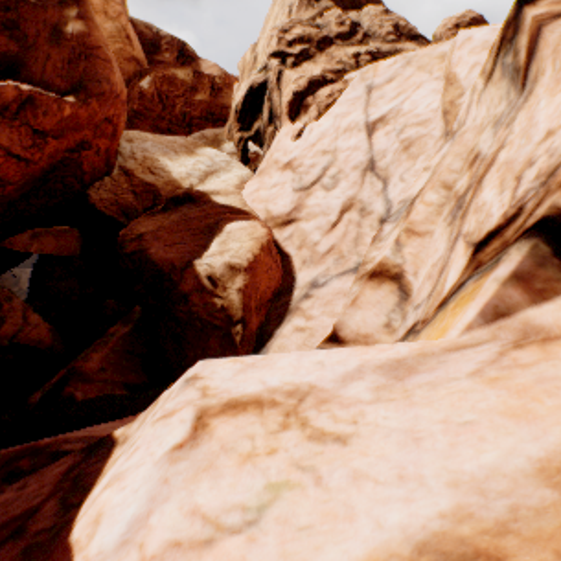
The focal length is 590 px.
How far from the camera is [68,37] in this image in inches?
872

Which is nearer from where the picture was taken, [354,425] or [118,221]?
[354,425]

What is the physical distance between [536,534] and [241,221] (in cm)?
1952

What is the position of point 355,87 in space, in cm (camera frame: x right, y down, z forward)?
(328, -854, 2529)

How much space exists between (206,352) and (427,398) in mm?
17467

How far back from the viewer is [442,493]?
3896 mm

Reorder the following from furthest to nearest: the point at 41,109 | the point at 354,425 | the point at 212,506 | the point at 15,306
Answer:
the point at 15,306
the point at 41,109
the point at 354,425
the point at 212,506

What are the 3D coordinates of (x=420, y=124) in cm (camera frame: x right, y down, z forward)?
(483, -550, 2021)

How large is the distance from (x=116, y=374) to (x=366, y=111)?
1421cm

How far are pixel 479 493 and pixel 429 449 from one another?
0.51 metres

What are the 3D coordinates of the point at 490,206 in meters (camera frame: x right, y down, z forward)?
(2.39, -0.87, 6.75)

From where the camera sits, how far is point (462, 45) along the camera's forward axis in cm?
1856

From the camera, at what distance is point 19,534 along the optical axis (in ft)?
18.5

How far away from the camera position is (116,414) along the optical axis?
13.4 metres

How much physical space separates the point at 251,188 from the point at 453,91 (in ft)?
34.0

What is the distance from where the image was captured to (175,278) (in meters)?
22.0

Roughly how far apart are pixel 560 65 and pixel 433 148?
40.6ft

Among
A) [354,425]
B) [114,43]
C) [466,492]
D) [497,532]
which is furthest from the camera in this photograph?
[114,43]

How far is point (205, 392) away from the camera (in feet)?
18.9

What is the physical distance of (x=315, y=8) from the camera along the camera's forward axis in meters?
37.6

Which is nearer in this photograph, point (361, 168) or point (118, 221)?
point (361, 168)

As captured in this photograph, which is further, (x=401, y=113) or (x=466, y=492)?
(x=401, y=113)

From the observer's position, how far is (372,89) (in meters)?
24.4
